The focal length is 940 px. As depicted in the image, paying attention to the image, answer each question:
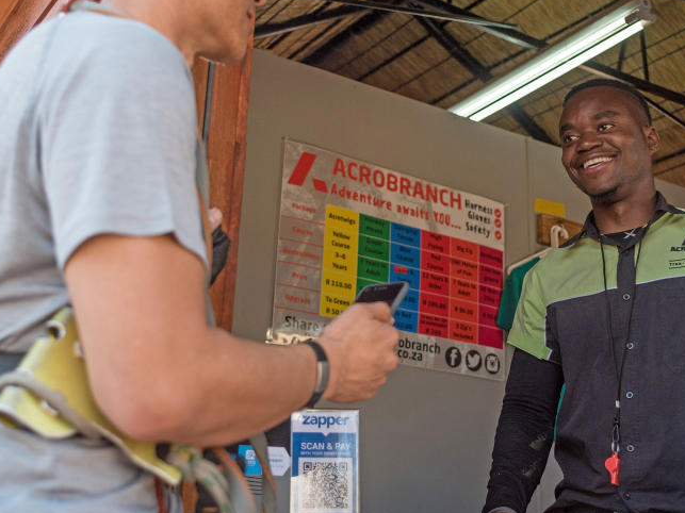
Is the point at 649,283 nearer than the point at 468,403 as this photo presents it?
Yes

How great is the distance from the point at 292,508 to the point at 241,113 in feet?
2.52

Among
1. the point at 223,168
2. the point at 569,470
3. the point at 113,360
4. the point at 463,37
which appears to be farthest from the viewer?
the point at 463,37

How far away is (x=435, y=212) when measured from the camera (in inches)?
126

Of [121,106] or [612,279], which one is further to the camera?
[612,279]

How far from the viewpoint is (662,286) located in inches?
88.2

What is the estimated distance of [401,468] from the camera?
116 inches

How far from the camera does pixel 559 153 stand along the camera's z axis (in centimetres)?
364

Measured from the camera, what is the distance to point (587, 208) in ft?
12.1

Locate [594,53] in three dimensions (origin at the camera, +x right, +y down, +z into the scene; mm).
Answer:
(1027, -826, 3777)

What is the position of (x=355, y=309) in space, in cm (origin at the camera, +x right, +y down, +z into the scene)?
(2, 6, 115)

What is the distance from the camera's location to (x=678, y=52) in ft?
17.9

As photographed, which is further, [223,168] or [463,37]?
[463,37]

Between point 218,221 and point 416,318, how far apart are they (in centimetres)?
179

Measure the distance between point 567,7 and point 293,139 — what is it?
2.79 metres

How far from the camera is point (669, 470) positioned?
202 centimetres

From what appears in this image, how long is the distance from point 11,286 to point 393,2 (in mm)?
4448

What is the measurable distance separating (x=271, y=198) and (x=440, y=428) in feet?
3.08

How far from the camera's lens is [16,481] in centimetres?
91

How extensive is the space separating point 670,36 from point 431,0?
1.76 metres

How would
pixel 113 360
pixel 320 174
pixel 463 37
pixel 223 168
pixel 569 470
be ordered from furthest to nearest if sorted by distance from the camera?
pixel 463 37
pixel 320 174
pixel 569 470
pixel 223 168
pixel 113 360

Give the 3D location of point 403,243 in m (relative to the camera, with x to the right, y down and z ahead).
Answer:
(0.20, -0.04, 3.08)

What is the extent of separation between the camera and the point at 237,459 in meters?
1.62
